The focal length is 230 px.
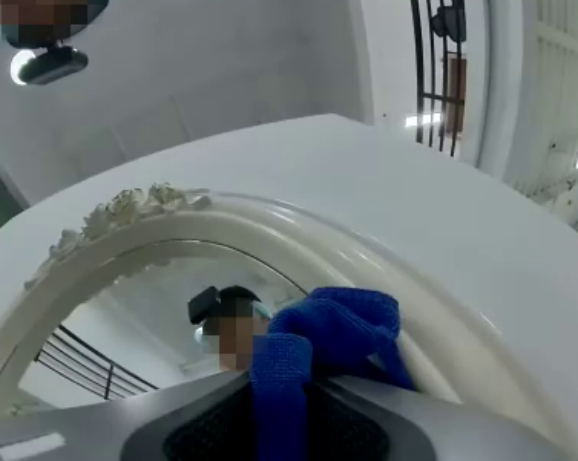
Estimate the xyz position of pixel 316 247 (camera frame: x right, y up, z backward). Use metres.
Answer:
(0.017, -0.010, -0.140)

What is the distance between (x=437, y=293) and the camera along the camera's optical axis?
9.5 cm

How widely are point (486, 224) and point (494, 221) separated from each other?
0.014 meters

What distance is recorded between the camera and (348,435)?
0.205 ft

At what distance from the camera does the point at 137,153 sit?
3.282 meters

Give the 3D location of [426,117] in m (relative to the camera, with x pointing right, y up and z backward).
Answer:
(1.683, 1.418, -2.513)

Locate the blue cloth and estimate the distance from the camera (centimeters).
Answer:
(290, 385), 7.8 centimeters

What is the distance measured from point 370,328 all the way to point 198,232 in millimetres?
190

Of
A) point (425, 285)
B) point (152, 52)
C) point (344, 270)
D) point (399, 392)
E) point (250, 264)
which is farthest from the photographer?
point (152, 52)

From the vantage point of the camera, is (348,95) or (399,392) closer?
(399,392)

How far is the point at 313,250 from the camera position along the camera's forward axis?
0.139m

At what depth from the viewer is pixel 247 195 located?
0.222 metres

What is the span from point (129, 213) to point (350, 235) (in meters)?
0.265

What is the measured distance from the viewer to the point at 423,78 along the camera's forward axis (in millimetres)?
2285

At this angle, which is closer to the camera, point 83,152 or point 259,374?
point 259,374

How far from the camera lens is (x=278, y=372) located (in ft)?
0.261

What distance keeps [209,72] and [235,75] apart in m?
0.386

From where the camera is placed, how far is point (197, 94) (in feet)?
10.229
